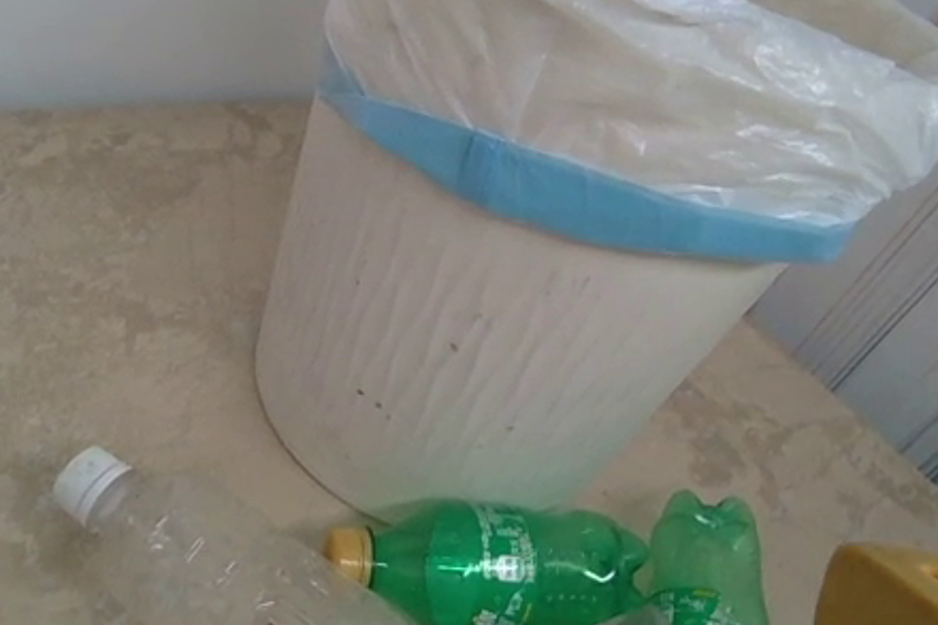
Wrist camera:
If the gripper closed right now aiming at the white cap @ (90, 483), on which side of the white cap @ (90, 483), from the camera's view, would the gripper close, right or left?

right

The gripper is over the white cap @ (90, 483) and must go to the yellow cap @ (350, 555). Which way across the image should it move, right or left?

right

